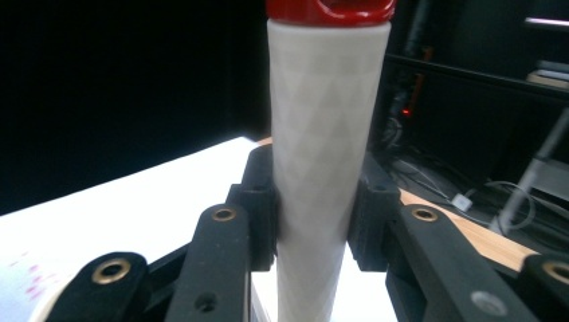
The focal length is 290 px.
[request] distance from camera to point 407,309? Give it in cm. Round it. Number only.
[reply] 7
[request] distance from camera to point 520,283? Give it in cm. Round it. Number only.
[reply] 6
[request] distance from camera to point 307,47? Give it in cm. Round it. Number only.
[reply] 6
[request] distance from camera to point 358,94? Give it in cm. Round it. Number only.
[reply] 6
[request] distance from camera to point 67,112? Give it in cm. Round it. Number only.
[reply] 82
